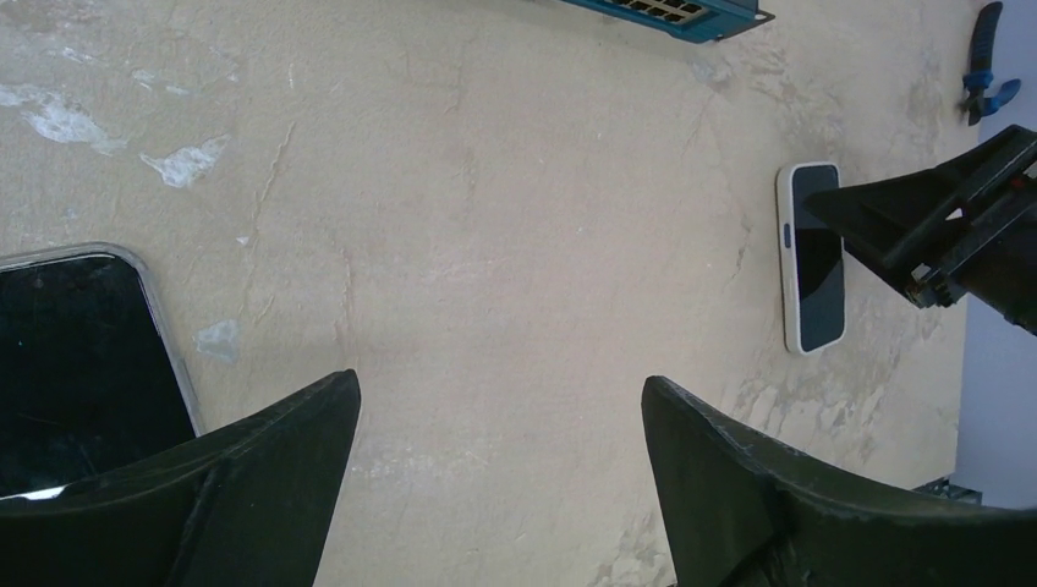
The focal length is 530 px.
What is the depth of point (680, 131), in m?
0.346
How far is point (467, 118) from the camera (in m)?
0.264
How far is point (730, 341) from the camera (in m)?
0.385
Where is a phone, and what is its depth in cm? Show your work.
Pixel: (811, 243)
Edges: (806, 164), (817, 351)
Size in pixels = √((817 - 806)² + (351 - 164)²) = 187 px
Actual size ≈ 15.3 cm
Distance from the camera = focal length × actual size / size in pixels = 530 × 15.3 / 187 = 43.4 cm
